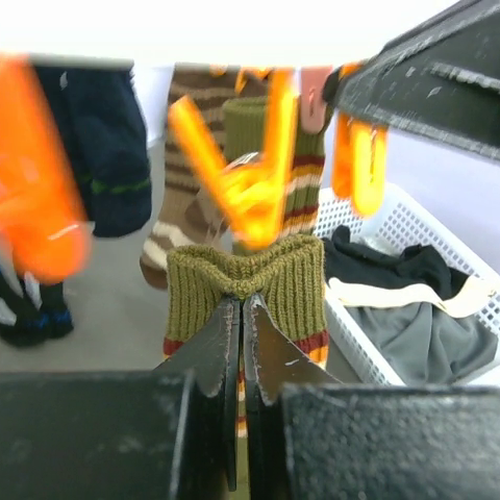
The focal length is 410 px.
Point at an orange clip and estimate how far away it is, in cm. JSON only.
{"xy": [360, 143], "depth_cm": 15.7}
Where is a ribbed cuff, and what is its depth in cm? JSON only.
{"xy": [286, 273], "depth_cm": 14.5}
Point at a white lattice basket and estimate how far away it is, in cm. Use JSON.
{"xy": [402, 223], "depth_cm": 68.0}
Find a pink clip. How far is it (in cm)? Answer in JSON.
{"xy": [314, 77], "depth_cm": 16.9}
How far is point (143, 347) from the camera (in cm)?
52.5
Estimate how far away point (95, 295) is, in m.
0.570
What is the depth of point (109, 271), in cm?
60.4
